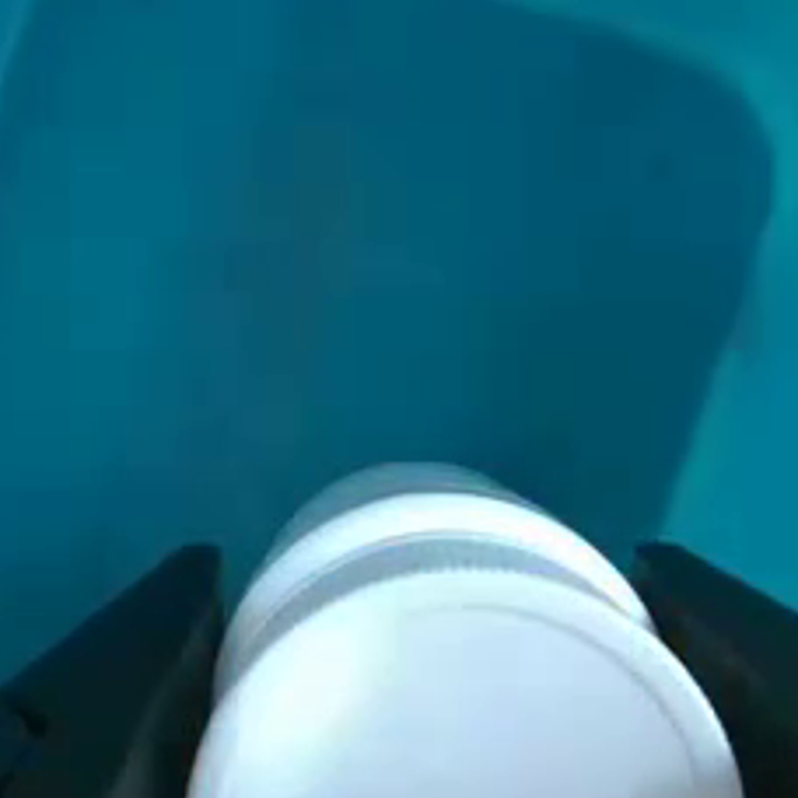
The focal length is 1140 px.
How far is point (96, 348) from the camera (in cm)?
16.1
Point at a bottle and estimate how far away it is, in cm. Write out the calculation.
Position in the image: (456, 764)
Endpoints: (197, 757), (733, 757)
Span in the image = 733 - 197 = 536 px
Real span ≈ 3.5 cm
Depth = focal length * real span / span in the image = 1140 * 3.5 / 536 = 7.4 cm
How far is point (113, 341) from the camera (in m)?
0.161
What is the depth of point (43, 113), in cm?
16.2
